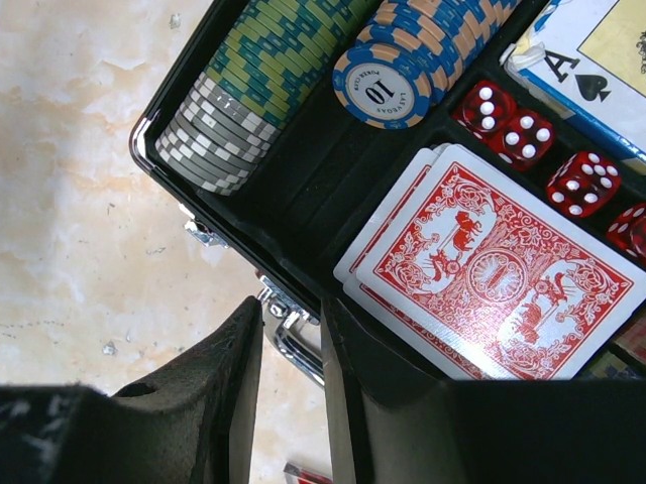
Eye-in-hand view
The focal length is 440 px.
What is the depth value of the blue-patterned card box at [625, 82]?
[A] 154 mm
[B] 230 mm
A
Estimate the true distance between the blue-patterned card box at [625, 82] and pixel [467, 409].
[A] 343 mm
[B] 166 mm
B
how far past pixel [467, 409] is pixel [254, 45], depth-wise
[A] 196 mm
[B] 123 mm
B
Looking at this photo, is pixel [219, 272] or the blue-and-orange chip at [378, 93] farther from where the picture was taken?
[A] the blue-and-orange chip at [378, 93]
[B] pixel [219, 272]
B
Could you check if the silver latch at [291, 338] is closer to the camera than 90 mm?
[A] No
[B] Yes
A
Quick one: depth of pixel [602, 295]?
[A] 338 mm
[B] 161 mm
B
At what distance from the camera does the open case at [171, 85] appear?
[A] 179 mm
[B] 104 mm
A
